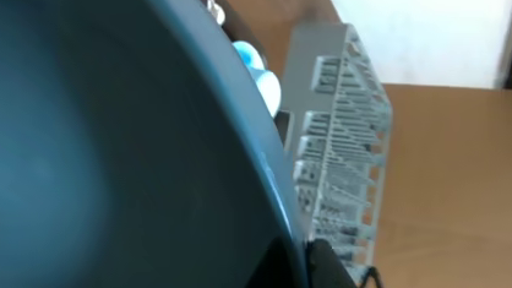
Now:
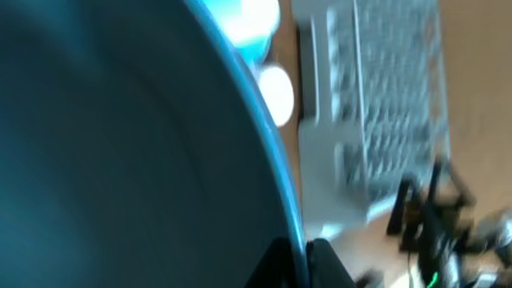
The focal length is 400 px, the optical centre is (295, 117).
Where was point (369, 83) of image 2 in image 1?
[321, 180]
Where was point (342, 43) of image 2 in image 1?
[313, 141]
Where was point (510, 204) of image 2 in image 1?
out of view
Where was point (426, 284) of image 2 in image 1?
out of view
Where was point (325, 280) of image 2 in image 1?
on the gripper
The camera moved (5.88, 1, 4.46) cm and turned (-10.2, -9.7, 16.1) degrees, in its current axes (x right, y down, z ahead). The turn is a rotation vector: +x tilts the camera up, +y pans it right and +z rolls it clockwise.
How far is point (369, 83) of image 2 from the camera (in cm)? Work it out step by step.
Same point in image 1: (321, 180)
Lens distortion: small
Without the rotation = (321, 180) rotated by (10.2, 9.7, -16.1) degrees = (396, 90)
Disparity in x = 396 − 369 = 27 px
Pixels from centre = 396 − 295 = 101 px
Depth = (focal length × move right − pixels from centre × move ahead) / disparity = (400 × 5.88 − 101 × 4.46) / 27 = (2352 − 450.46) / 27 = 1901.54 / 27 = 70.4 cm
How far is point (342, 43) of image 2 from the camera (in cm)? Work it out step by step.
Same point in image 1: (313, 141)
Lens distortion: small
Without the rotation = (313, 141) rotated by (10.2, 9.7, -16.1) degrees = (378, 54)
Disparity in x = 378 − 342 = 36 px
Pixels from centre = 378 − 295 = 83 px
Depth = (focal length × move right − pixels from centre × move ahead) / disparity = (400 × 5.88 − 83 × 4.46) / 36 = (2352 − 370.18) / 36 = 1981.82 / 36 = 55.1 cm
